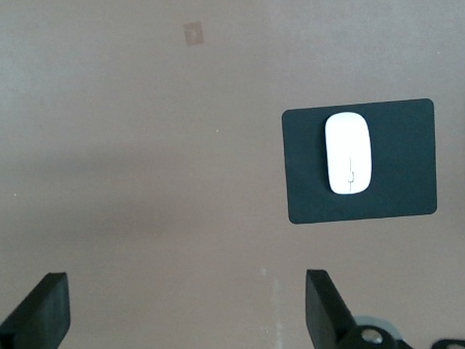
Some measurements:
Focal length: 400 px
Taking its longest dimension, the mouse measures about 11.2 cm.
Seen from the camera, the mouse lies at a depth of 53.8 cm.
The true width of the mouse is 6.0 cm.
